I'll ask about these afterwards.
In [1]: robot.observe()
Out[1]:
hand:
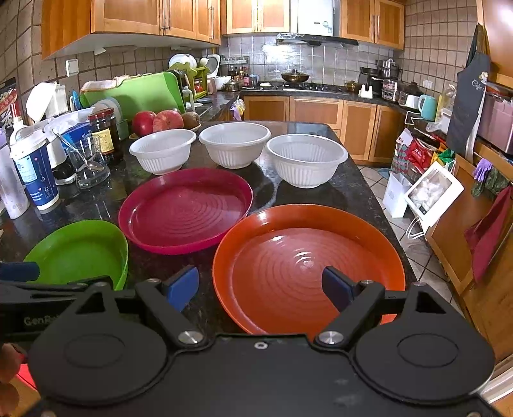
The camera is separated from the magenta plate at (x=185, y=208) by 298 millimeters.
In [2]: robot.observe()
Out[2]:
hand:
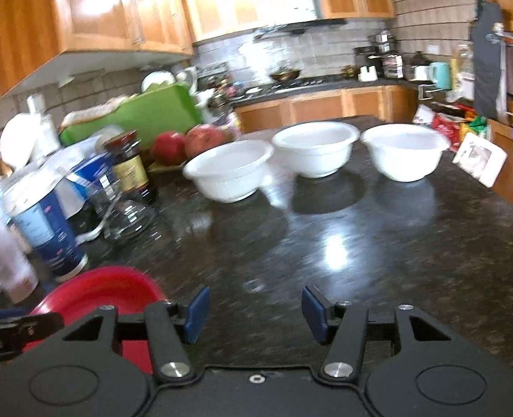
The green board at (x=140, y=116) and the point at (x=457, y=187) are 666 millimeters apart.
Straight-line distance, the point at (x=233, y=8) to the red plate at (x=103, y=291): 2636 millimeters.
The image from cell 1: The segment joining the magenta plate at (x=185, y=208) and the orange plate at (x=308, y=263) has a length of 170 millimeters.
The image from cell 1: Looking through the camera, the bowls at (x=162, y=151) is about 333 millimeters away.
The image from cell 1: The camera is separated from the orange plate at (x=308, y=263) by 223 millimeters.
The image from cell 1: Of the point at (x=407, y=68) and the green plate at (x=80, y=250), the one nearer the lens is the green plate at (x=80, y=250).
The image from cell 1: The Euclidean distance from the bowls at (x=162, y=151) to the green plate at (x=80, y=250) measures 189 millimeters.
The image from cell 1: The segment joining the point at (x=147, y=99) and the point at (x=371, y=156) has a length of 2446 millimeters.
